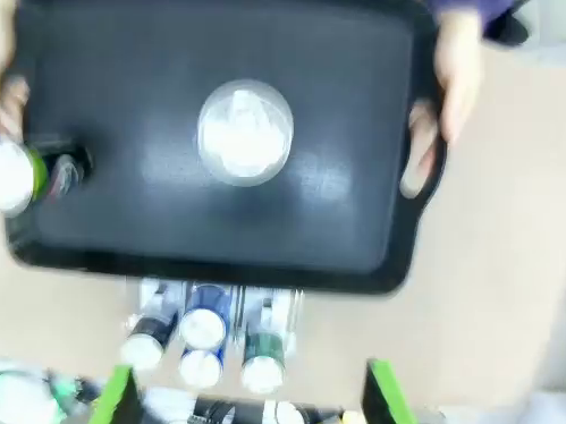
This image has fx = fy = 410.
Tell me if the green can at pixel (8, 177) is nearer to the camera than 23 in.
Yes.
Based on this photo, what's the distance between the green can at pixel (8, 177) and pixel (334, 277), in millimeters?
The distance is about 324 mm.
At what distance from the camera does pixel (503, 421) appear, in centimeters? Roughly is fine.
That's 172 cm.
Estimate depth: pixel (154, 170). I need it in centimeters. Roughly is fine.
Its depth is about 40 cm.
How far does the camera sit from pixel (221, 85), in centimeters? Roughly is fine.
It's about 38 cm away.
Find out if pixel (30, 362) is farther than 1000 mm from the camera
No.
